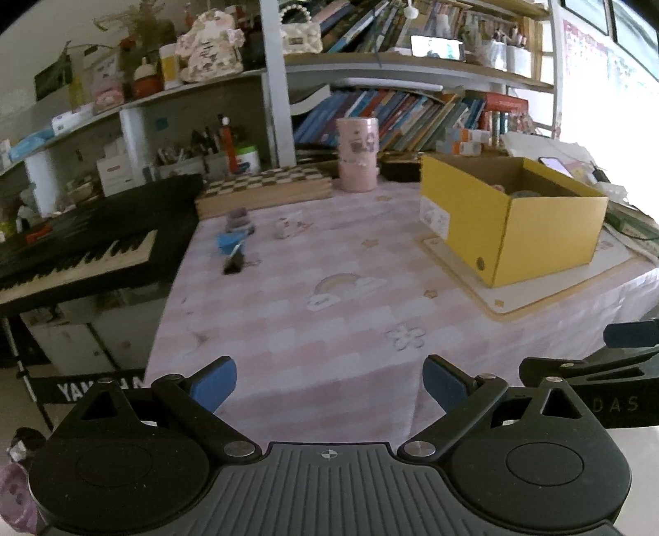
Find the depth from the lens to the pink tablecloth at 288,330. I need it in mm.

315 mm.

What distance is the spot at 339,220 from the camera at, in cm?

Somewhere near 53.4 cm.

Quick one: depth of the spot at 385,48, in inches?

Depth: 25.8 in.

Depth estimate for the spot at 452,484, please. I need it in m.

Close to 0.048 m.

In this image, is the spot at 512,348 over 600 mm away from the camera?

no

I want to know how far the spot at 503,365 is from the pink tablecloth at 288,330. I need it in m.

Approximately 0.248 m.

